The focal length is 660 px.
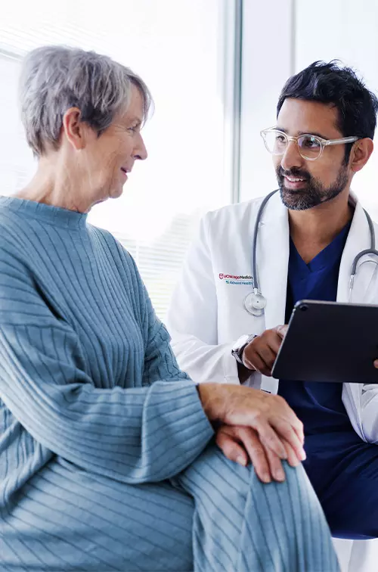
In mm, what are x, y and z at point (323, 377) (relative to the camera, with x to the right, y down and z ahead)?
(277, 188, 1360)

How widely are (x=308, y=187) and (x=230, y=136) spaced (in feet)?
3.95

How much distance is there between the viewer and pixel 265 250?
1.85 m

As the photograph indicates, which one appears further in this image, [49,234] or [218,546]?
[49,234]

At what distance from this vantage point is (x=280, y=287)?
5.80ft

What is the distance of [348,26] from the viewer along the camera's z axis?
261 centimetres

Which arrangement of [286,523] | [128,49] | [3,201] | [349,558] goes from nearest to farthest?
[286,523] < [3,201] < [349,558] < [128,49]

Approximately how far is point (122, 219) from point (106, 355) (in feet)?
4.37

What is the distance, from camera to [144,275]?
2.55 m

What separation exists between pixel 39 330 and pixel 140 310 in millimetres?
389

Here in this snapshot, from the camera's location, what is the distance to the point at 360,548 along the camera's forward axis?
1.79 m

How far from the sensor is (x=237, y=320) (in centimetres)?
178

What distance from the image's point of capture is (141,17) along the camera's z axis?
99.7 inches

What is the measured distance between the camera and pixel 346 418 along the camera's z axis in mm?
1664

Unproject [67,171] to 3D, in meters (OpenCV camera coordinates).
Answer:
(-0.22, -0.21, 1.20)

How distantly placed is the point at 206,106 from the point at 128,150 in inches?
67.3

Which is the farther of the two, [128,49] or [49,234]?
[128,49]

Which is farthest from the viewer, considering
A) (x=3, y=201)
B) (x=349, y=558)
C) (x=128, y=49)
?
(x=128, y=49)

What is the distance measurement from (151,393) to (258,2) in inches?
95.7

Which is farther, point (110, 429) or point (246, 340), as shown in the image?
point (246, 340)

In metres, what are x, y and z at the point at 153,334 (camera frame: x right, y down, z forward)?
(-0.07, 0.10, 1.38)

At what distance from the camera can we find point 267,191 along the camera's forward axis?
9.55 ft

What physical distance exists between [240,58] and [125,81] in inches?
77.3
